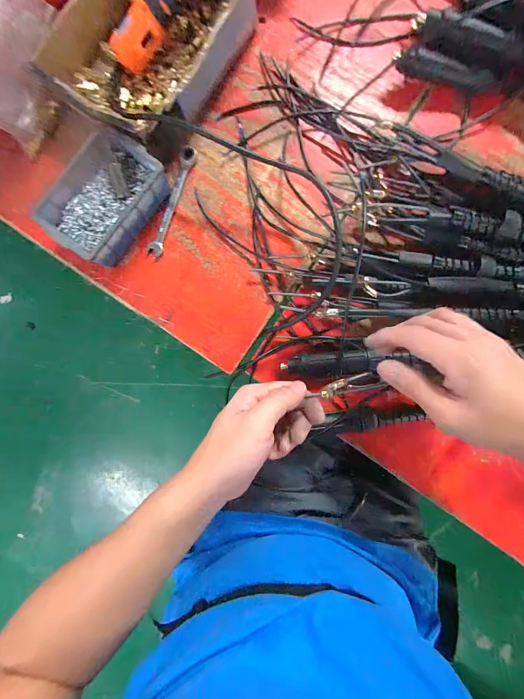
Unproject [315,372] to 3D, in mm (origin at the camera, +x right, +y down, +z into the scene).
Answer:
(64, 27, 371)

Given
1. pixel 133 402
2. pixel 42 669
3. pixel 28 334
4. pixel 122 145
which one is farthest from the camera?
pixel 28 334

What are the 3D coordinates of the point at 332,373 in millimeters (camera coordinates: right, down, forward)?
(84, 28, 367)

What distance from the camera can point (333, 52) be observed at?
1.362ft

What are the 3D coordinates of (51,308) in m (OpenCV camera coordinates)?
(-0.900, -0.174, 1.323)

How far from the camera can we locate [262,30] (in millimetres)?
420

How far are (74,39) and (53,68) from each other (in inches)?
1.98

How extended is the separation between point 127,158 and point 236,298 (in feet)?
0.719

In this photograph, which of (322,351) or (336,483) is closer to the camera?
(322,351)

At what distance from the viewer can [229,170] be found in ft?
1.355

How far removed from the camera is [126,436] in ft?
3.798

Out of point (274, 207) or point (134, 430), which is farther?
point (134, 430)

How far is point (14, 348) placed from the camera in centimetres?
127.0

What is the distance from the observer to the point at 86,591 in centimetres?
27.1

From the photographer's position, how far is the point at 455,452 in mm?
370

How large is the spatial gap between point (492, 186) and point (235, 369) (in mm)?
365

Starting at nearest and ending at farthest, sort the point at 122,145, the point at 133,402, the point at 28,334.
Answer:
the point at 122,145
the point at 133,402
the point at 28,334

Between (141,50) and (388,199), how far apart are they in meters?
0.358

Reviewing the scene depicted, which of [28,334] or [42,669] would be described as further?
[28,334]

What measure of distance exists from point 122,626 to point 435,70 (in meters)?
0.705

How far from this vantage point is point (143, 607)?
1.002ft

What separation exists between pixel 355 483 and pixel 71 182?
53.2 cm

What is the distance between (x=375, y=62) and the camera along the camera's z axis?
41.5 centimetres
